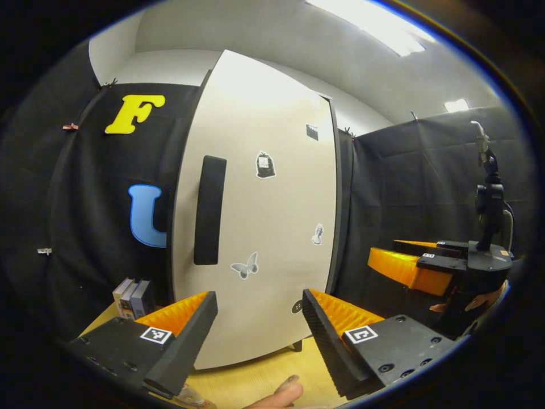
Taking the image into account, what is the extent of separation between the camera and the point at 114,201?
1.960 ft

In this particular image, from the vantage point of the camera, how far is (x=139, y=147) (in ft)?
2.21

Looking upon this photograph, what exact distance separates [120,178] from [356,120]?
69.10 inches

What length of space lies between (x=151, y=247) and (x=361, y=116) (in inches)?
75.63

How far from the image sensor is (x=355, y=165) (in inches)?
50.97

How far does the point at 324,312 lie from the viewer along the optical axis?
3.87 inches

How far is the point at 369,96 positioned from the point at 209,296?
6.555ft

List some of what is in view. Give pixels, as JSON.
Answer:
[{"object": "handle", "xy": [209, 210]}, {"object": "bottle", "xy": [187, 395]}, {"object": "door", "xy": [271, 216]}, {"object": "table", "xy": [260, 380]}]

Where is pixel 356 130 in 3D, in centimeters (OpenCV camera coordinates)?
(71.8, -70.0, 129.3)

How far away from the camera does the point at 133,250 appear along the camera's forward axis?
0.61 m

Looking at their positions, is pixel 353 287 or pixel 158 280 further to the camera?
pixel 353 287

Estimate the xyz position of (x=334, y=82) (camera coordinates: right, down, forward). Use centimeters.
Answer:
(61.2, -128.6, 126.6)

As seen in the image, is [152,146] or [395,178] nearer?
[152,146]

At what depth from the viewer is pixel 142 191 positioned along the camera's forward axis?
66.3 centimetres

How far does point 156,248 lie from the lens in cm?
65.8

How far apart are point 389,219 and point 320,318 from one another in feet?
4.05

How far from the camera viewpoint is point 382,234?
107.0 centimetres

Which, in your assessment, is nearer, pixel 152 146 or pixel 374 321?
pixel 374 321
